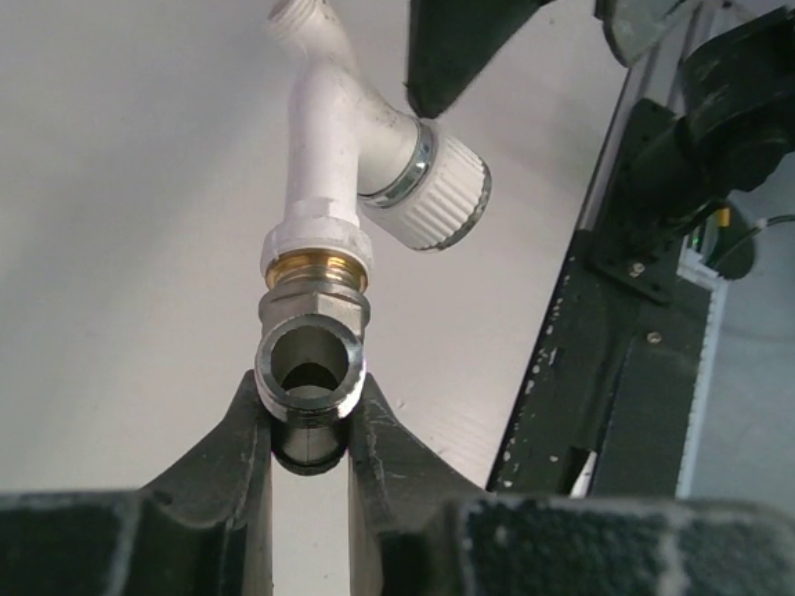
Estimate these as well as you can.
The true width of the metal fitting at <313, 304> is 2.0 centimetres.
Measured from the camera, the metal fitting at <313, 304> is 12.8 centimetres away.
